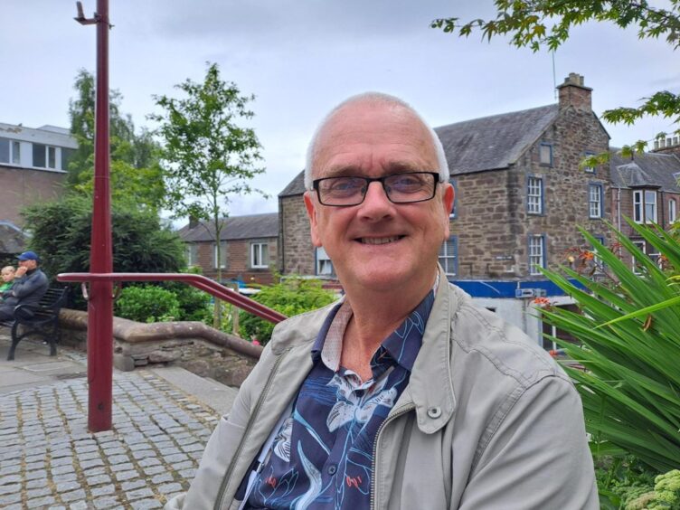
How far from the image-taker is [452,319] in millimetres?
1528

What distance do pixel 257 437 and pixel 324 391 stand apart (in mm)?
248

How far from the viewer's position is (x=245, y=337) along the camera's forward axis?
30.7 ft

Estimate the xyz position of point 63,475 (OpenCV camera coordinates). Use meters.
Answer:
(-1.77, 1.41, 3.77)

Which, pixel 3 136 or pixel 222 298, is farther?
pixel 3 136

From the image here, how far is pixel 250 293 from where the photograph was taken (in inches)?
500

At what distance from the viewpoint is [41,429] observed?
186 inches

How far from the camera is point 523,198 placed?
2260 cm

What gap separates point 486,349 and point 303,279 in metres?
8.67

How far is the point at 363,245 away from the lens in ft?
5.42

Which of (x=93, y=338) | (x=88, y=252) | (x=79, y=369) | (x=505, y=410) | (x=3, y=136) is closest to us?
(x=505, y=410)

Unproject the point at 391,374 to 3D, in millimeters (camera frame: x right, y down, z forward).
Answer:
(136, 318, 1558)

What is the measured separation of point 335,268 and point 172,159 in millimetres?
17209

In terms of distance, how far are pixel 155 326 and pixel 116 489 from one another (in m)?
3.66

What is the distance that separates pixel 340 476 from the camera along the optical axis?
4.75 feet

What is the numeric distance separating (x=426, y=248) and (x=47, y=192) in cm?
3971

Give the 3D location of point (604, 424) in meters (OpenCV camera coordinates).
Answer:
(0.92, 0.59, 2.04)

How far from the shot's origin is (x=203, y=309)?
403 inches

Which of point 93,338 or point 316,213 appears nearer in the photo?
point 316,213

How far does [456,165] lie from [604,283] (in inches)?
848

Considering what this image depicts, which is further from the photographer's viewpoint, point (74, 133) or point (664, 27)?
point (74, 133)

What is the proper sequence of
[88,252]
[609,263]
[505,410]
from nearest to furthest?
[505,410], [609,263], [88,252]

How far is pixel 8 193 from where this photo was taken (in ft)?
111
